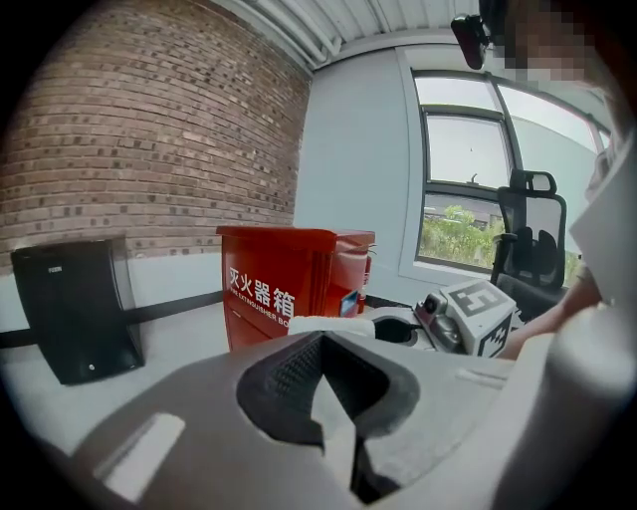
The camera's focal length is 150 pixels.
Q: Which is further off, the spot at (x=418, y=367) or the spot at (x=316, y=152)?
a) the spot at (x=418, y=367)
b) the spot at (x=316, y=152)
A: b) the spot at (x=316, y=152)
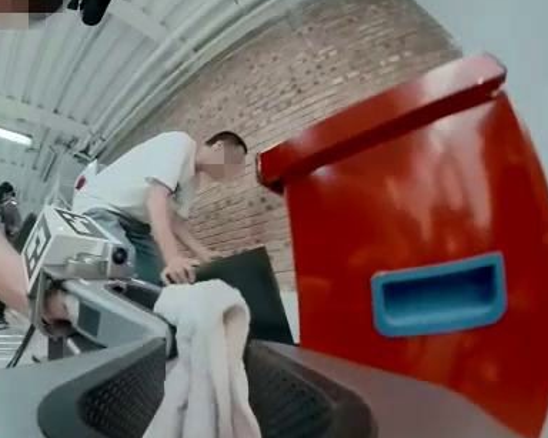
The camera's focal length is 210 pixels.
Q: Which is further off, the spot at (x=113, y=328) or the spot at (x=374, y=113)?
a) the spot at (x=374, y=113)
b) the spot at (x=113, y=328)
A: a) the spot at (x=374, y=113)
